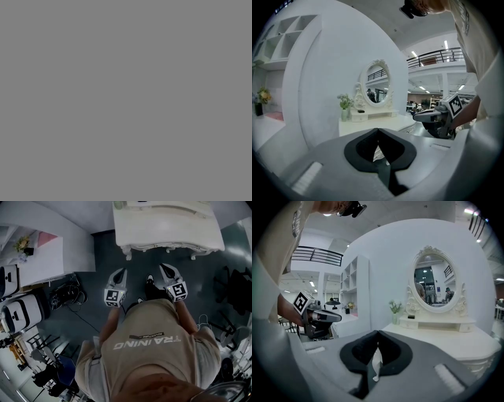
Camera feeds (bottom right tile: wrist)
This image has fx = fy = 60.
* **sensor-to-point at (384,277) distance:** 35.1 inches
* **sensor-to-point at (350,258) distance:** 69.5 inches
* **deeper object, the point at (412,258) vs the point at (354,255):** the point at (354,255)
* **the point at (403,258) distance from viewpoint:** 26.5 inches
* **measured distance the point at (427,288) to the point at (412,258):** 16.7 inches
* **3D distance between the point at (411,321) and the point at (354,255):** 89.2 inches
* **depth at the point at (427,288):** 21.0 inches
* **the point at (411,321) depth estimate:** 18.9 inches
